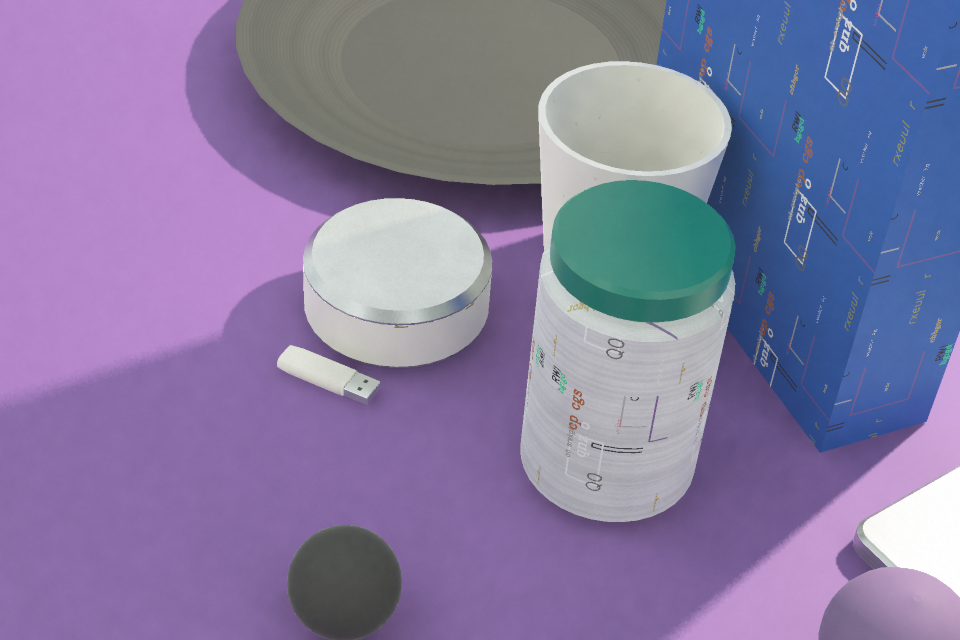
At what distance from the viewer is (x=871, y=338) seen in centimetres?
63.5

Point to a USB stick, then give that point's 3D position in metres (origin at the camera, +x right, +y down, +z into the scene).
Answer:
[328, 374], at (-0.066, 0.024, 0.685)

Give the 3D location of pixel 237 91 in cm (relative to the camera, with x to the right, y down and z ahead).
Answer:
(-13.1, -12.3, 84.7)

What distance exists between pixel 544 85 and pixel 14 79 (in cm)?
28.5

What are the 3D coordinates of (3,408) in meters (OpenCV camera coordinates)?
(-0.203, 0.038, 0.670)

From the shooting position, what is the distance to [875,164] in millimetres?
589

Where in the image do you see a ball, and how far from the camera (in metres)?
[344,582], 0.565 metres

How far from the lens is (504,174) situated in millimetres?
776

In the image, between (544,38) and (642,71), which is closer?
(642,71)

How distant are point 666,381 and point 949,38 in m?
0.157

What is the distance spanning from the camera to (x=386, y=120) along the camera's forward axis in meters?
0.829

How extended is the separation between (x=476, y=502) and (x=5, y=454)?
196 millimetres

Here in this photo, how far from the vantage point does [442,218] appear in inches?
28.49

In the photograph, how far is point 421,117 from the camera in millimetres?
833

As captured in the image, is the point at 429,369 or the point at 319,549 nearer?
the point at 319,549

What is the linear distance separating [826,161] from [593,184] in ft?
0.310

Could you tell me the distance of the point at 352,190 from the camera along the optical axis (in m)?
0.791

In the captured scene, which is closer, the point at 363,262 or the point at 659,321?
the point at 659,321

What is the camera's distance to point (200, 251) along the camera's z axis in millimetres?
750
